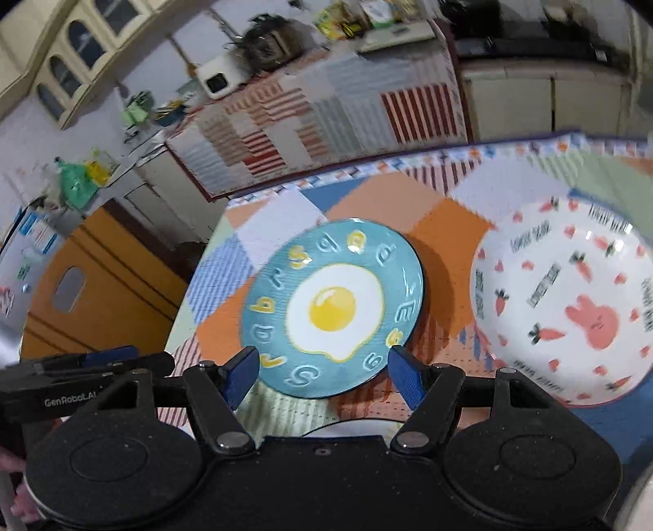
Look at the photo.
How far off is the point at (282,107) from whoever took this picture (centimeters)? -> 105.8 centimeters
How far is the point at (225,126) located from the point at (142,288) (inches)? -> 36.9 inches
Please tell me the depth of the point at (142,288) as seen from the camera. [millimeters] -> 552 millimeters
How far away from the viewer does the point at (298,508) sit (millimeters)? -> 40 millimeters
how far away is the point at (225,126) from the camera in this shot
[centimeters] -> 117.3 centimeters
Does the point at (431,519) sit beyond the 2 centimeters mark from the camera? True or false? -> true
